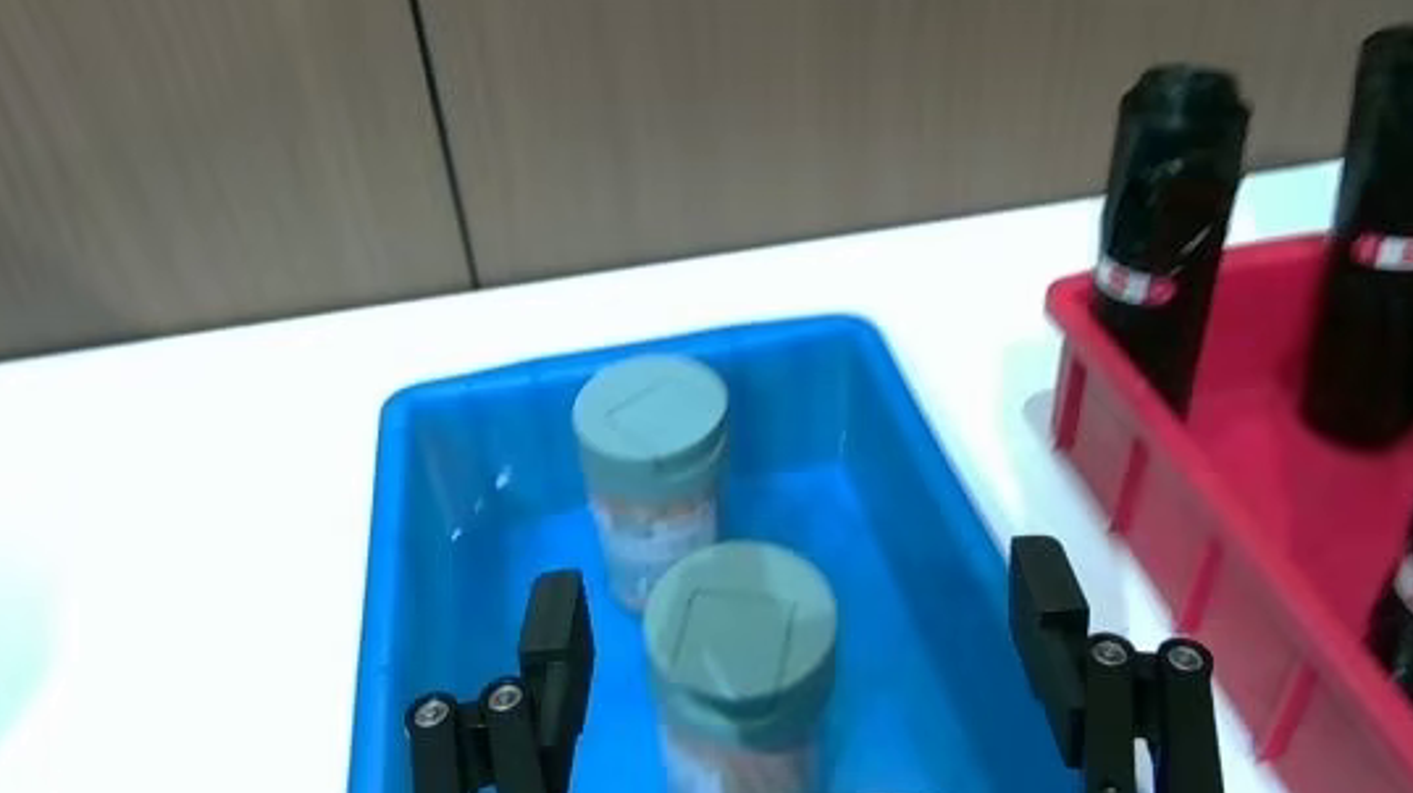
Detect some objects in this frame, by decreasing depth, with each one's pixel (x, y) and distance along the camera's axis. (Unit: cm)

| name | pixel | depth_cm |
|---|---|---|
| black bottle | [1180, 129] | 33.0 |
| white cylindrical container | [650, 429] | 31.6 |

